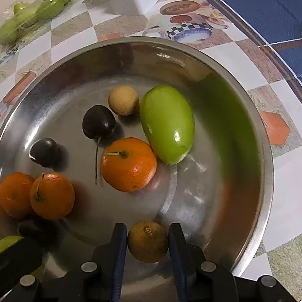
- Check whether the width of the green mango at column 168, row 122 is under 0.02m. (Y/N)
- N
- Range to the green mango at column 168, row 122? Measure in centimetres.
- 12cm
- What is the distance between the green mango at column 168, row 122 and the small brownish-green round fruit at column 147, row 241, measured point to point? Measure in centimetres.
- 7cm
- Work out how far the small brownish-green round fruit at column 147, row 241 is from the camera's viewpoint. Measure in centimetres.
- 11cm
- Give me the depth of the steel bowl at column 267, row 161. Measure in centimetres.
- 10cm
